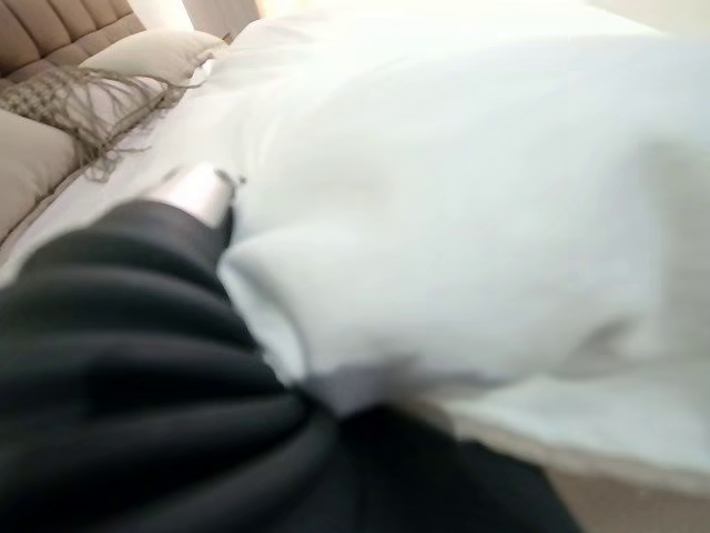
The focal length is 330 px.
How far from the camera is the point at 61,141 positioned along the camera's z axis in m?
0.741

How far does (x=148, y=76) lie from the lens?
0.986 m

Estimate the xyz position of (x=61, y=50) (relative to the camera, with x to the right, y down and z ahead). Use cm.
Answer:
(-89.0, -73.6, 109.4)

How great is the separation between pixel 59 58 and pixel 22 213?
2.681ft

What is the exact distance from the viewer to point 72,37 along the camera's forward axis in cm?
114.1

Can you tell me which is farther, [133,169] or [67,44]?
[67,44]

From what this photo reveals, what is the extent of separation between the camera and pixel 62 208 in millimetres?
634

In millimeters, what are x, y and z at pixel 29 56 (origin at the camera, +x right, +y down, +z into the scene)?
(-907, -651, 986)

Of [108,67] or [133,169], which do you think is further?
[108,67]

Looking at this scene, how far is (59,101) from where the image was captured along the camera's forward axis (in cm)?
78.3

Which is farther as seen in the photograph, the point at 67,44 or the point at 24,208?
the point at 67,44

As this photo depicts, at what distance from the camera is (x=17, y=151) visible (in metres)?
0.670

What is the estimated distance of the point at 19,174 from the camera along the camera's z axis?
64.5 centimetres

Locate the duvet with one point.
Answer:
(466,200)

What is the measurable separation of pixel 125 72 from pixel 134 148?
1.237ft

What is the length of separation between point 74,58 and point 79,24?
15.2 cm

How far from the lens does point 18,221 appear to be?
614 millimetres

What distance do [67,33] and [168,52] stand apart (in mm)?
368
